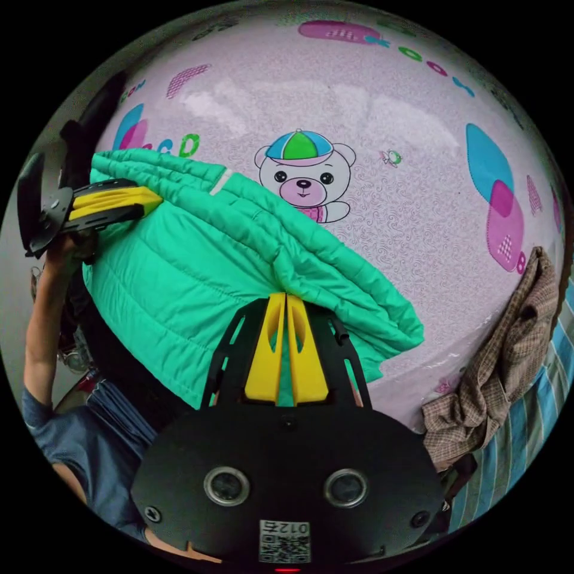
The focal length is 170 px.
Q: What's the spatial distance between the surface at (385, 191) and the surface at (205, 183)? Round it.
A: Approximately 16 cm.
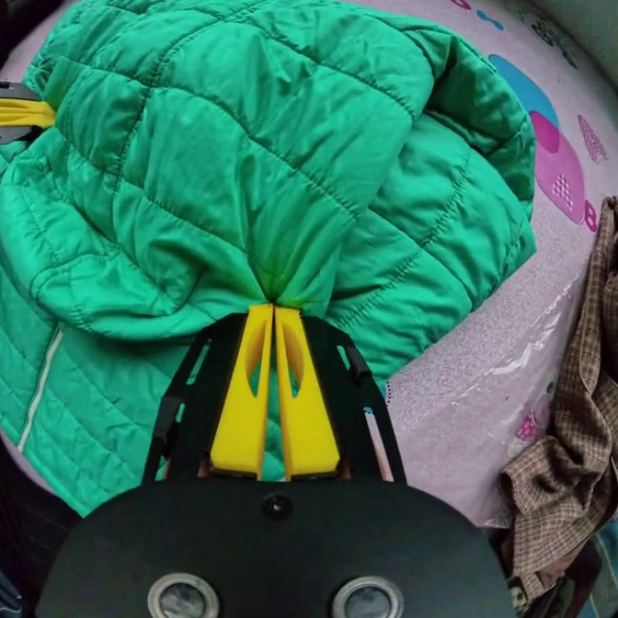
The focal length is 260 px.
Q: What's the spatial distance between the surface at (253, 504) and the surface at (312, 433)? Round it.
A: Approximately 3 cm.
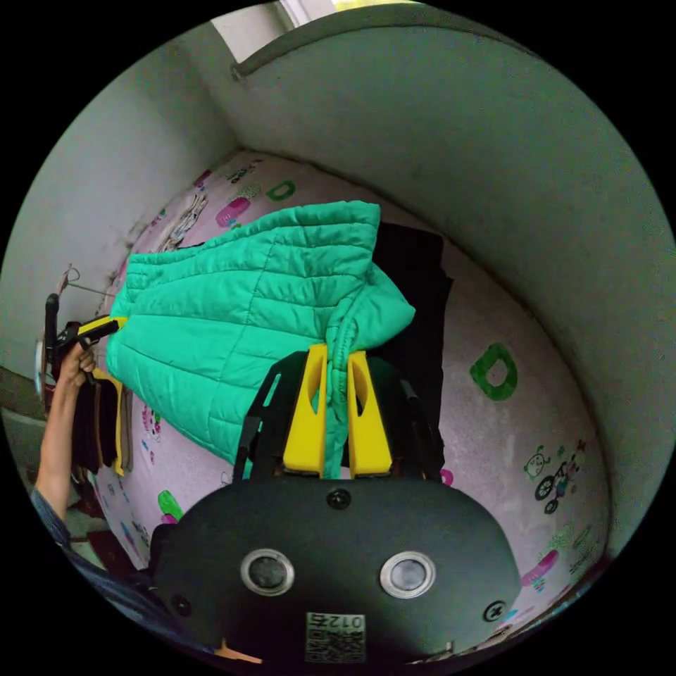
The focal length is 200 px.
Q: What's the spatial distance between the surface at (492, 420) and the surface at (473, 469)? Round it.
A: Approximately 6 cm.
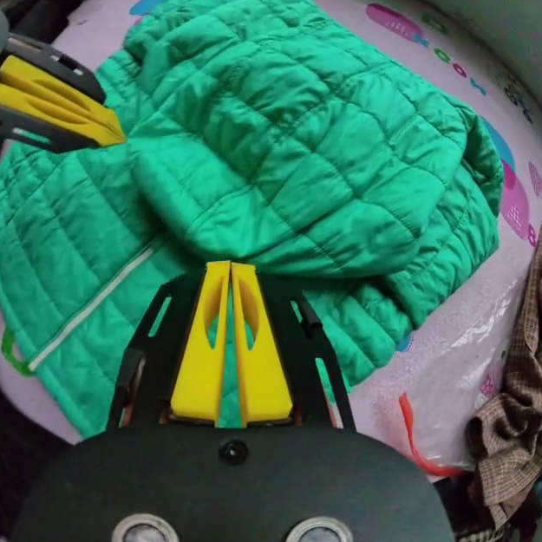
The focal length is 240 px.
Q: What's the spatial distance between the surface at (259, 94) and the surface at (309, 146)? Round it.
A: Approximately 7 cm.
